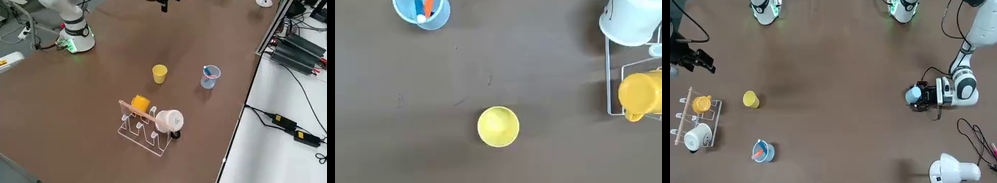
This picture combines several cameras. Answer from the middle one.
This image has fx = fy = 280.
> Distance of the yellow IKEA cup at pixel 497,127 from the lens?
563 mm
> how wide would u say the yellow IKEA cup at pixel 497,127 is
80 mm
